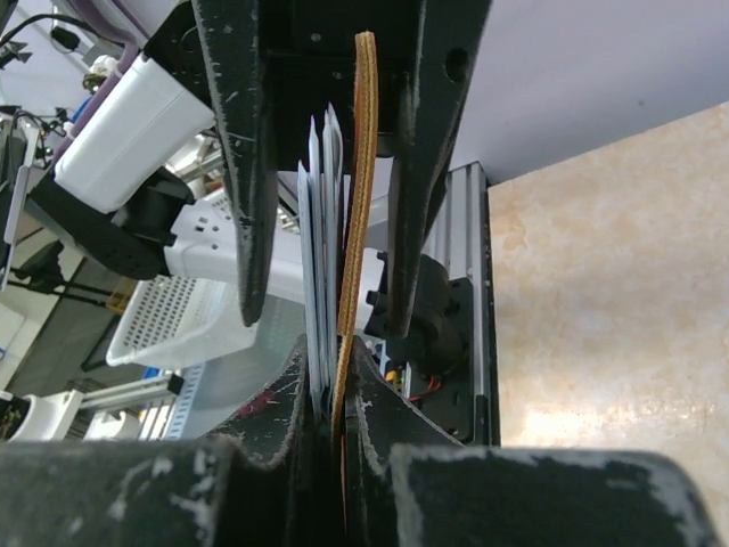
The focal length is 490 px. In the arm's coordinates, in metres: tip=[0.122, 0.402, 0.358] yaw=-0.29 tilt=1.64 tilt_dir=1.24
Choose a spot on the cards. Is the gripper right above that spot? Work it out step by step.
Cards: pixel (319, 239)
Going straight down, the gripper lands: below the image
Error right in the image ≈ 0.023 m
Error up in the image ≈ -0.008 m, ignoring height (the point only appears above the landing spot because of the viewpoint)
Image right, in the arm's axes = (cos(yaw), sin(yaw)) = (cos(-0.29), sin(-0.29)) = (0.958, -0.286)
Image up, in the arm's axes = (-sin(yaw), cos(yaw)) = (0.286, 0.958)
Move = error right · image right + error up · image up = 0.023 · (0.958, -0.286) + (-0.008) · (0.286, 0.958) = (0.020, -0.014) m
New position = tip + move = (0.122, 0.402) + (0.020, -0.014) = (0.142, 0.388) m
Distance to move = √(0.020² + (-0.014)²) = 0.024 m
Lined up (within 0.02 m)? 0.024 ≥ 0.02, so no
